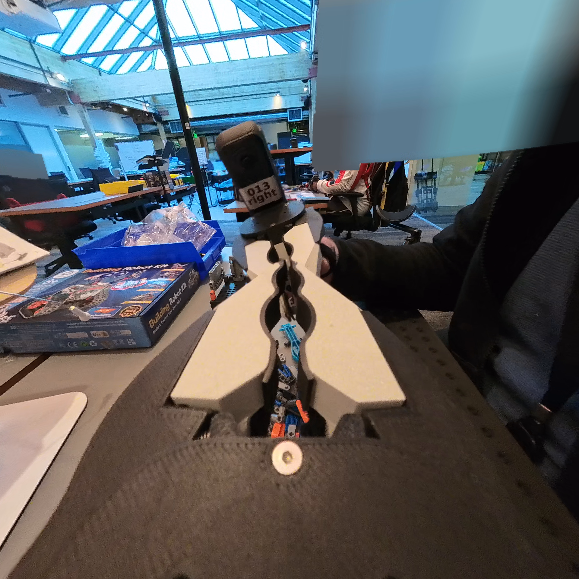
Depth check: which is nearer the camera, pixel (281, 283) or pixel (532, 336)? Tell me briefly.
I'd say pixel (281, 283).
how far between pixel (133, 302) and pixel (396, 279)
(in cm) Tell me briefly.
Around 42.0 centimetres.
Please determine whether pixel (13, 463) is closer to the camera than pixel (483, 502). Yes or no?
no
